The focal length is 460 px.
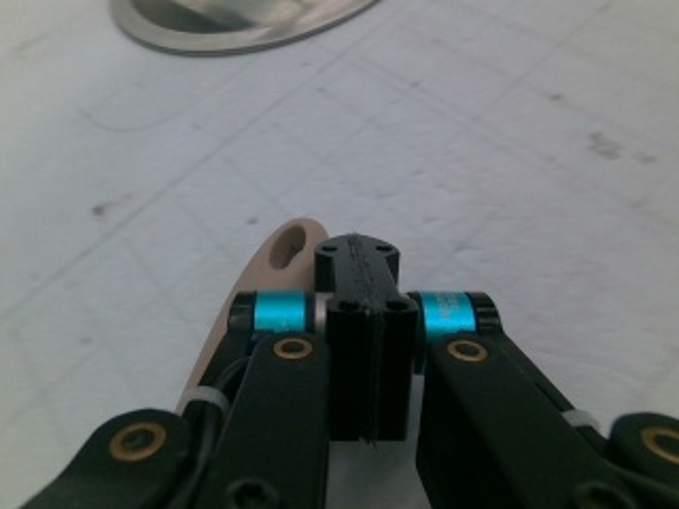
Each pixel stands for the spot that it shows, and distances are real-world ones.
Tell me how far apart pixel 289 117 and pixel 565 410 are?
0.117 meters

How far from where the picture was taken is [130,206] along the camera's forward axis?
13.8 centimetres

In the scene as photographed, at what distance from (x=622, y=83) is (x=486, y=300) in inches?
3.79

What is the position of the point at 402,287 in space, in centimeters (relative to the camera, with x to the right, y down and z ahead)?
(1.5, 0.8, 11.1)

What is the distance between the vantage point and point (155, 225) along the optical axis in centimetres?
13.3

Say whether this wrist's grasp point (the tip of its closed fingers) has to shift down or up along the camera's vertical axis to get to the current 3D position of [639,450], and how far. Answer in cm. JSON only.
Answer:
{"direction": "down", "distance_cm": 1.6}

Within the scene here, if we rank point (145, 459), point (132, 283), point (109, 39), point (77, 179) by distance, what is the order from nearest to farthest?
point (145, 459), point (132, 283), point (77, 179), point (109, 39)

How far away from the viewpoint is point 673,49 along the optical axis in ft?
0.458

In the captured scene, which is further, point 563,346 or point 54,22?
point 54,22

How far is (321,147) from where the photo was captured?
13.9cm

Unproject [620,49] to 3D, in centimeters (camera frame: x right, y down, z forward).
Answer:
(8.4, -6.1, 14.3)

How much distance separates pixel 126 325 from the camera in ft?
0.384

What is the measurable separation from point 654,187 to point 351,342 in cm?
9.2

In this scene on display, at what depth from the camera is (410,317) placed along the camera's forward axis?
2.86 inches

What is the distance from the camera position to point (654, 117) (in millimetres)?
128

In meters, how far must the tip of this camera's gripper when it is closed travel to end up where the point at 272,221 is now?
0.030

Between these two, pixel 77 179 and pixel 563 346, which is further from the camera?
pixel 77 179

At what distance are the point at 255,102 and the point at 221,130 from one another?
0.051 ft

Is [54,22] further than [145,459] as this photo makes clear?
Yes

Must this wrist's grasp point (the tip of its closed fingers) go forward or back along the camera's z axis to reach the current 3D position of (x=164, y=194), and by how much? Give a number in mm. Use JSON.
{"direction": "forward", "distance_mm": 26}

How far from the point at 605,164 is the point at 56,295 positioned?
0.501 feet

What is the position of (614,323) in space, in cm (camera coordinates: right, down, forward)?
(5.8, 1.5, 10.2)

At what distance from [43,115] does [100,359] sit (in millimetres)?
112

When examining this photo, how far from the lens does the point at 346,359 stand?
0.243 ft

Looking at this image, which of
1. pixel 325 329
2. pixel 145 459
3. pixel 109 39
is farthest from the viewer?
pixel 109 39

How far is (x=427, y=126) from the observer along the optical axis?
0.138m

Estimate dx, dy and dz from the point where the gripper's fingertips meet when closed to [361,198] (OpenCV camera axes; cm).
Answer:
(0.4, -2.2, 1.5)
